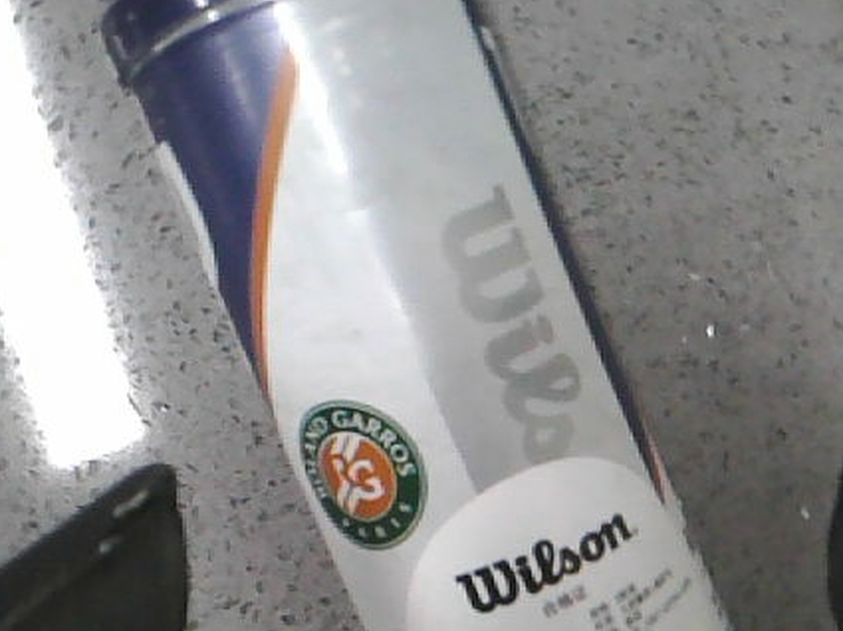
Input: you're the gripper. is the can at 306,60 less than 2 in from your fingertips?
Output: no
